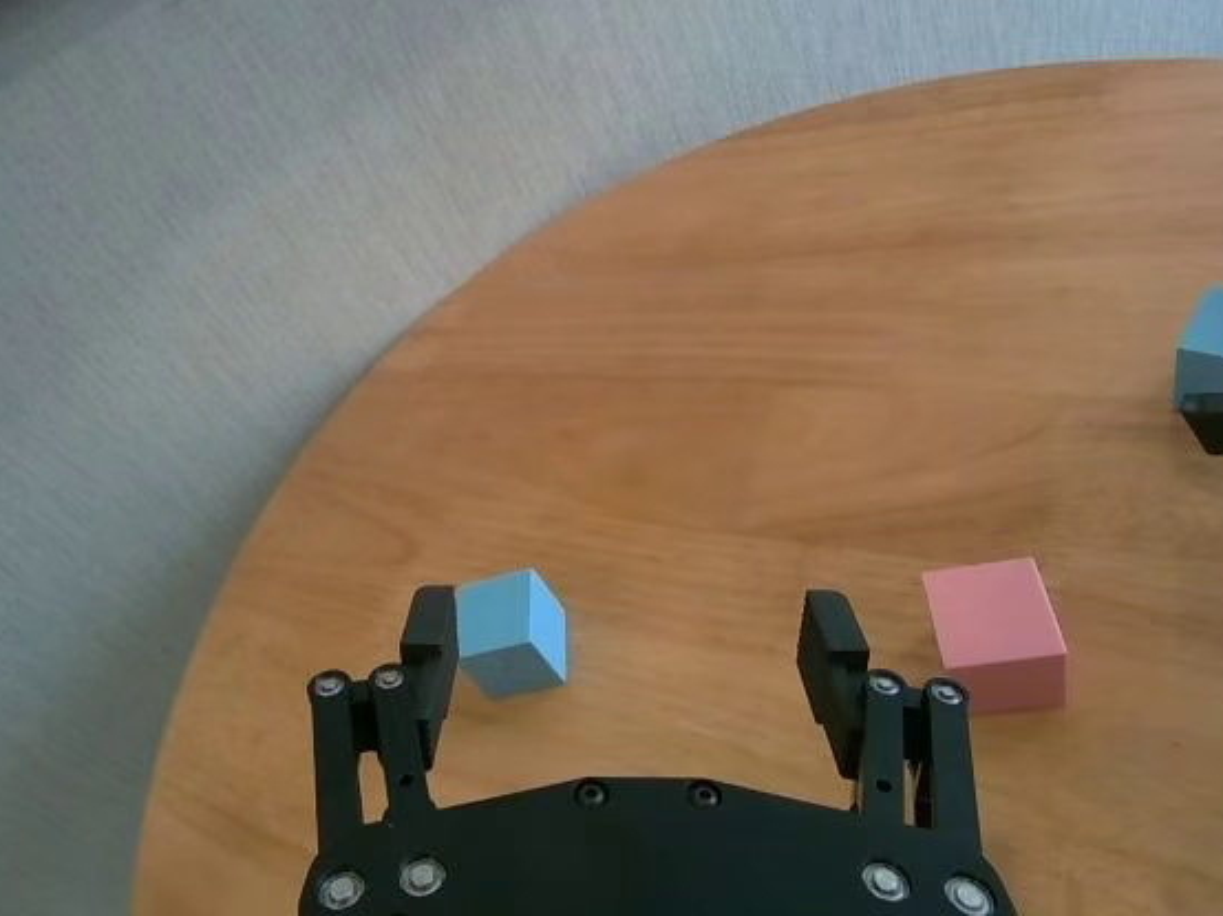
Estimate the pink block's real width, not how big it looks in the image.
30 millimeters
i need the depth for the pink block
234 millimeters
